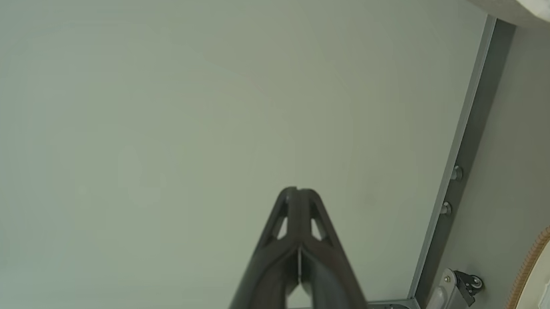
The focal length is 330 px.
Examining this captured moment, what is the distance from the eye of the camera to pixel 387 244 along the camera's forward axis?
0.802 m

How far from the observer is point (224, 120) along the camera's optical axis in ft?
2.115

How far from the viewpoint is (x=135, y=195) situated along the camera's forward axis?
2.293ft

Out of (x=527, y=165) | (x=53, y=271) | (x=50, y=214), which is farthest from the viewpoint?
(x=53, y=271)

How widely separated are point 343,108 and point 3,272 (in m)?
0.878

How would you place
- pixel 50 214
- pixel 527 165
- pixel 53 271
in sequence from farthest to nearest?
pixel 53 271 → pixel 50 214 → pixel 527 165

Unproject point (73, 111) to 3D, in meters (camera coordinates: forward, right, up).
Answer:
(0.617, -0.373, 0.079)

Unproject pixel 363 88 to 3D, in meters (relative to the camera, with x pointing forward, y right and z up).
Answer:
(0.626, 0.171, 0.128)

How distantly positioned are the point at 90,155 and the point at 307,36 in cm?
48.0

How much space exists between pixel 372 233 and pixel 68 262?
734 millimetres

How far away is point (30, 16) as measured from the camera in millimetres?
547

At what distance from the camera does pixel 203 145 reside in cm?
66.4

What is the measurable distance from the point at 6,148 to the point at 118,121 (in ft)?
0.751

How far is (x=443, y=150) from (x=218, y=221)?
0.524 meters

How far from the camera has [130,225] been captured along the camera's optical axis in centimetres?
73.0

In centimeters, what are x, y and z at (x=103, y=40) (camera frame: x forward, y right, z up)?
(57.2, -29.3, 19.6)

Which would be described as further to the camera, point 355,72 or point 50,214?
point 50,214

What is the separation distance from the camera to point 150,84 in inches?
23.90

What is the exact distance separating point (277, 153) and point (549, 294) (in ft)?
1.616

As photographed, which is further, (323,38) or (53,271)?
(53,271)

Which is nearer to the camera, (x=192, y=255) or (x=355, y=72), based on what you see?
(x=355, y=72)

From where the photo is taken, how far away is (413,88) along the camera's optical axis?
0.629 m

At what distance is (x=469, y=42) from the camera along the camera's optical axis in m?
0.593
